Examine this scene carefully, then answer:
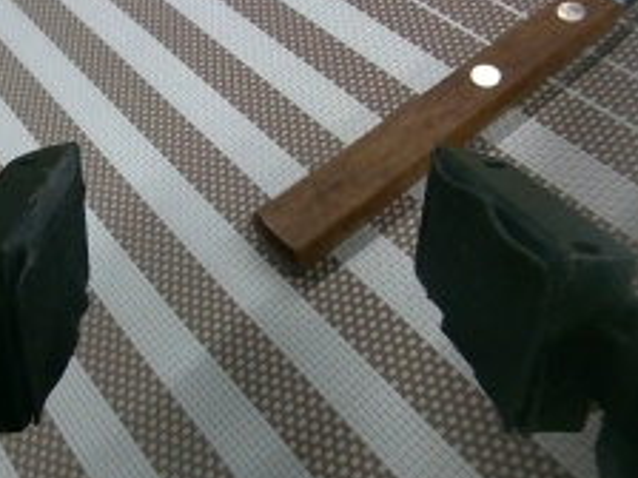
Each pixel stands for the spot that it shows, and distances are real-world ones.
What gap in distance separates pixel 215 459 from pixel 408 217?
0.065 m

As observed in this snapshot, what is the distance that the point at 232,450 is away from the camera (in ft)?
0.390

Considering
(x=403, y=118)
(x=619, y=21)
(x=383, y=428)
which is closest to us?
(x=383, y=428)

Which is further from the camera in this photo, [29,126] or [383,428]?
[29,126]

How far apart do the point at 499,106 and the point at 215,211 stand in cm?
6.9

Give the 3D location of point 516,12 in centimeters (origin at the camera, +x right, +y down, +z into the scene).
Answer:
(5.0, -5.8, 16.7)

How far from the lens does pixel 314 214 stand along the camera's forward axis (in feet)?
0.428

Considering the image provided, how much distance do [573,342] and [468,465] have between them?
0.047 meters

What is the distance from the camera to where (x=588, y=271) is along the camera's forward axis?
7.6 centimetres

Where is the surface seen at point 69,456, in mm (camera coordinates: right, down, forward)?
(-50, 44, 119)

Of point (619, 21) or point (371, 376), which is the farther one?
point (619, 21)

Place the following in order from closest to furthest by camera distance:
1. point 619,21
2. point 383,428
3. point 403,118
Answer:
1. point 383,428
2. point 403,118
3. point 619,21

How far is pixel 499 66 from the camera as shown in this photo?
5.80 inches

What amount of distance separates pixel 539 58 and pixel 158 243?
0.096 metres

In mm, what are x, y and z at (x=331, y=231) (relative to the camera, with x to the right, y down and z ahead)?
(2, -2, 131)

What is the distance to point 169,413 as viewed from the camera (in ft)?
0.402

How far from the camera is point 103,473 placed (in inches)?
4.62

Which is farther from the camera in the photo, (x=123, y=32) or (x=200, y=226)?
(x=123, y=32)

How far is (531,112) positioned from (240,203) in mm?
70

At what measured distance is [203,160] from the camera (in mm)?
151

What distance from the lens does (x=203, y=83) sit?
0.536ft

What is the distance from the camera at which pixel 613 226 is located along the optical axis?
0.137 metres

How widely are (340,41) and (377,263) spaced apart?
0.066 m
